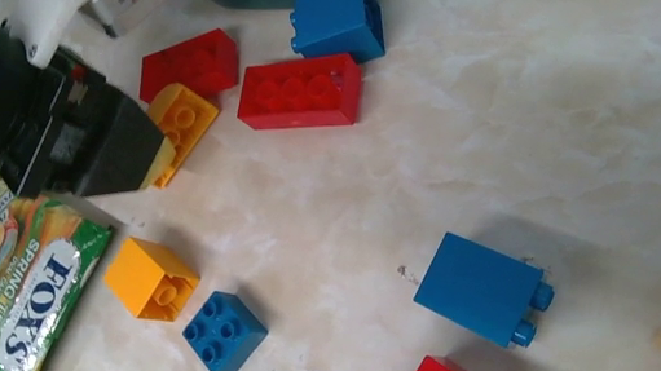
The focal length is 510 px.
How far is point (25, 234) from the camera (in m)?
0.356
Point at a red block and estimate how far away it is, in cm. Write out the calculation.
Pixel: (300, 92)
Edges: (241, 95), (360, 88)
Size in the image = √((360 − 241)² + (95 − 88)²) = 119 px
True size ≈ 6.6 cm
Distance from the camera = focal length × true size / size in the image = 510 × 6.6 / 119 = 28.3 cm
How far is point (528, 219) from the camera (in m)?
0.219
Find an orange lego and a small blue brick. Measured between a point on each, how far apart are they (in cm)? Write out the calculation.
Orange lego: pixel (154, 285), depth ≈ 27.7 cm
Small blue brick: pixel (476, 286), depth ≈ 19.3 cm
Offset in the image plane ≈ 14.2 cm
Depth offset = 27.7 − 19.3 = 8.4 cm
Total distance = √(offset in the image plane² + depth offset²) = √(14.2² + 8.4²) = 16.5 cm
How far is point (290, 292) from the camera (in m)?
0.269
